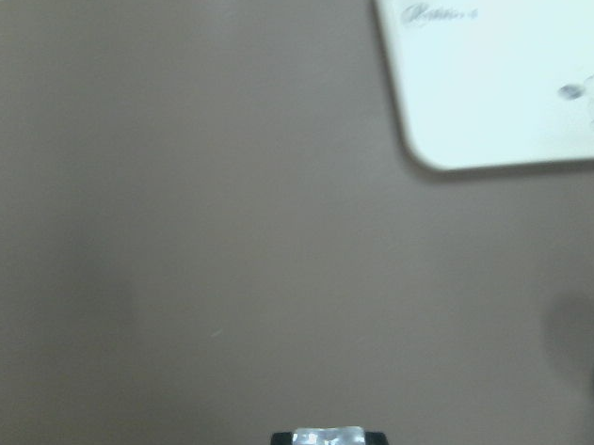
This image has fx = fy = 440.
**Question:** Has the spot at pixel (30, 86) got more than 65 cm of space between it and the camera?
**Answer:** No

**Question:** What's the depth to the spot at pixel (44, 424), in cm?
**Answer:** 28.3 cm

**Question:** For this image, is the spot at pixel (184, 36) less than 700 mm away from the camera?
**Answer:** Yes

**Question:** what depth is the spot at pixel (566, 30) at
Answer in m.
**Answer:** 0.482 m

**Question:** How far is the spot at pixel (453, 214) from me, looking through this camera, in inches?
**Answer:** 15.2 in

